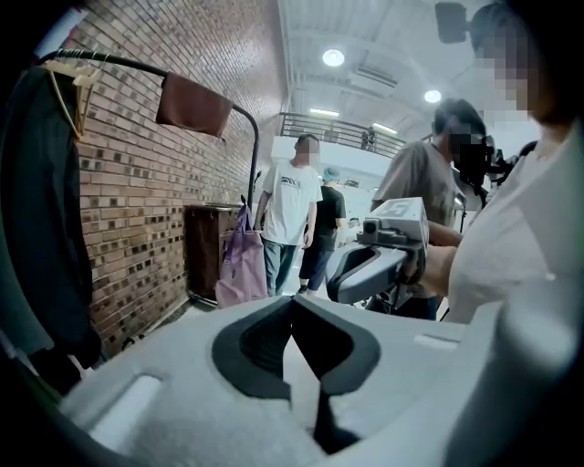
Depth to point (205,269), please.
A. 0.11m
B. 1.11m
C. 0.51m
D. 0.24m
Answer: B
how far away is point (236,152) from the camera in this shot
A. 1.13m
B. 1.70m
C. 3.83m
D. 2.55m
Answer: B
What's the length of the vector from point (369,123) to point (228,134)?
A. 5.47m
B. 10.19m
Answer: A
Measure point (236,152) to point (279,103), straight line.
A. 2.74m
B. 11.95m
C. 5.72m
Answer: A
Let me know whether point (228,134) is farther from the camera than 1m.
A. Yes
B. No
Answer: A
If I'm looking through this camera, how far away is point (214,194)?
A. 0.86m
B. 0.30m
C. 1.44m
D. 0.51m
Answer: C
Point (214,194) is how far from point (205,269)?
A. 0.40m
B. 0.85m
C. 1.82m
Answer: B
